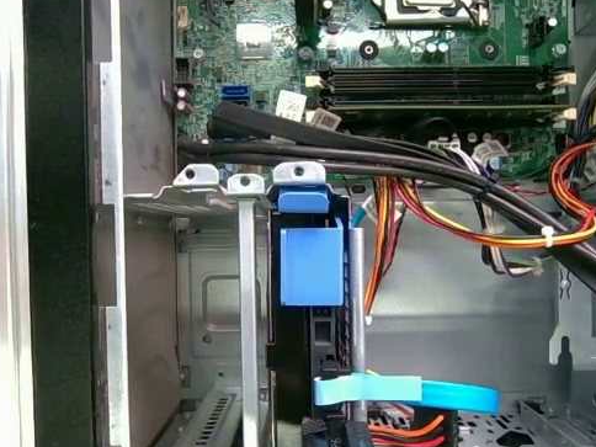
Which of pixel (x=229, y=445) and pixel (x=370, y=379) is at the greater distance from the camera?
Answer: Farther: pixel (x=229, y=445)
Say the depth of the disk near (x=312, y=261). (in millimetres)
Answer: It's about 162 millimeters away.
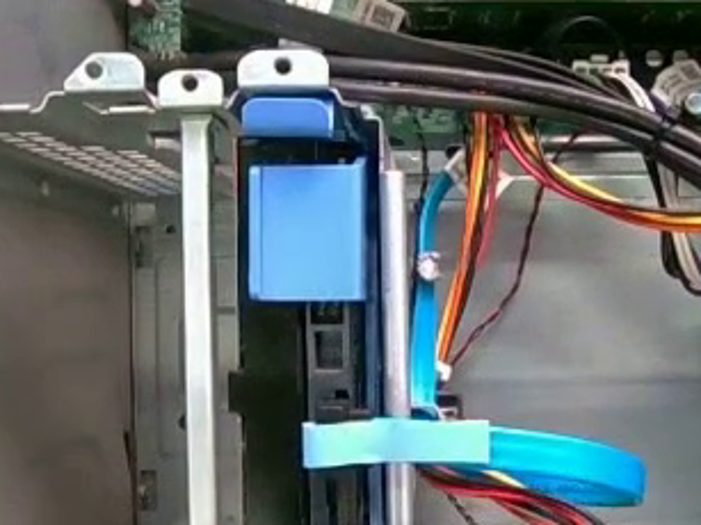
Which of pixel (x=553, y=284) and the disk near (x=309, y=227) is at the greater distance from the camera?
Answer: Farther: pixel (x=553, y=284)
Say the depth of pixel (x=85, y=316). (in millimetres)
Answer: It's about 295 millimeters away.
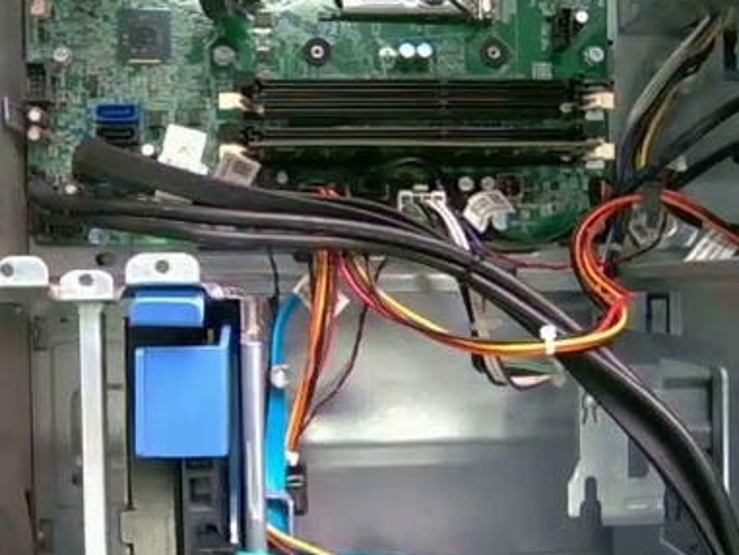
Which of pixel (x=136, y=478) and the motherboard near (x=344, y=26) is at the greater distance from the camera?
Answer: Farther: the motherboard near (x=344, y=26)
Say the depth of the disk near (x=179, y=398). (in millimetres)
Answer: It's about 179 millimeters away.
